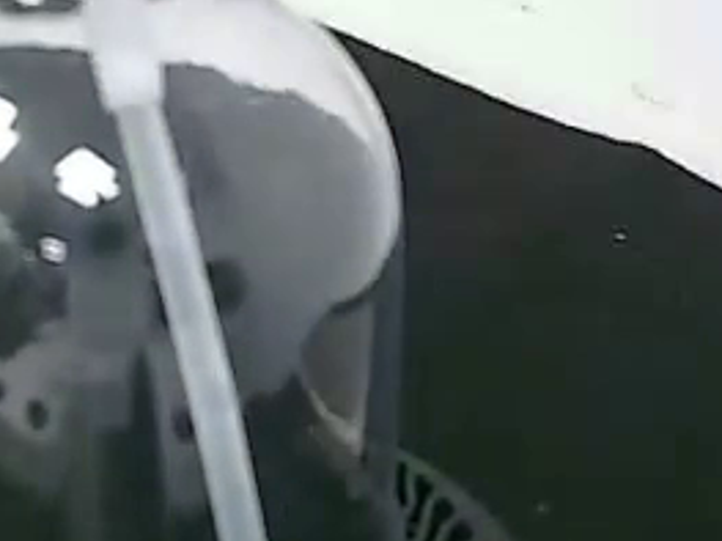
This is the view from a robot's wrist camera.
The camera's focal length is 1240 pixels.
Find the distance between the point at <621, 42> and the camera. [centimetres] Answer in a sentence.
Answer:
The point at <621, 42> sits about 35.1 cm away.
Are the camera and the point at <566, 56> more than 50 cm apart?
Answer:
No
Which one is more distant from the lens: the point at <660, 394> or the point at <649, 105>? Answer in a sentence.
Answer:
The point at <649, 105> is deeper.
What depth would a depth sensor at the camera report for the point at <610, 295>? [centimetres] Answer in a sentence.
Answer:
The camera is 25.4 cm from the point at <610, 295>.
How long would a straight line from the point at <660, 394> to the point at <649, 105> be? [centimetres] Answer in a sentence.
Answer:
That's roughly 13.7 cm.
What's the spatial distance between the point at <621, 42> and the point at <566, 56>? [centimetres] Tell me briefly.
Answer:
Roughly 1.5 cm.
